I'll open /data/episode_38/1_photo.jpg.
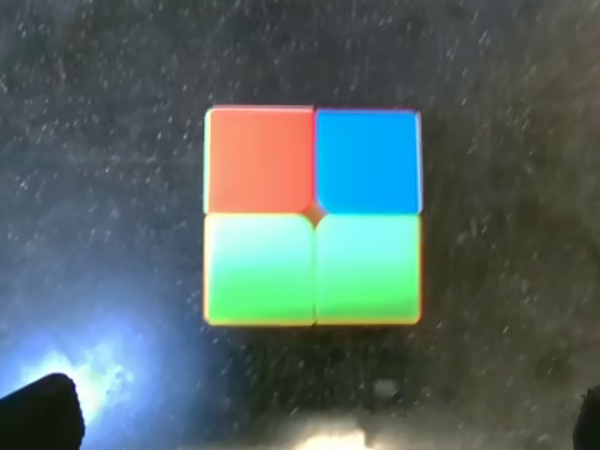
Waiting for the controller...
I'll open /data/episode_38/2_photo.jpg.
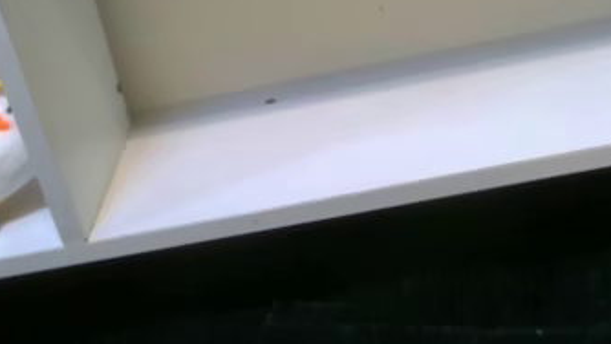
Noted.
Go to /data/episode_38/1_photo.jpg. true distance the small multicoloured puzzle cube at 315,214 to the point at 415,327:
6.8 centimeters.
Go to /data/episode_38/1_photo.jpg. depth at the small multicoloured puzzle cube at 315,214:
12.0 centimeters.
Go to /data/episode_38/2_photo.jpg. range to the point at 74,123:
32.5 centimeters.
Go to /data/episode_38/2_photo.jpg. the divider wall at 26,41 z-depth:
27.7 centimeters.
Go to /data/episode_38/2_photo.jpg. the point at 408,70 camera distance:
46.6 centimeters.
